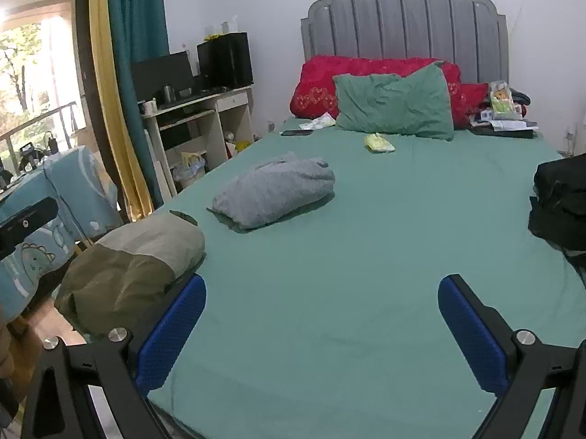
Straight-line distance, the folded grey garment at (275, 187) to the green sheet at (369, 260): 286 millimetres.
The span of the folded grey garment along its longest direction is 300 millimetres.
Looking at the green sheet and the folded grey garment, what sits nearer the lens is the green sheet.
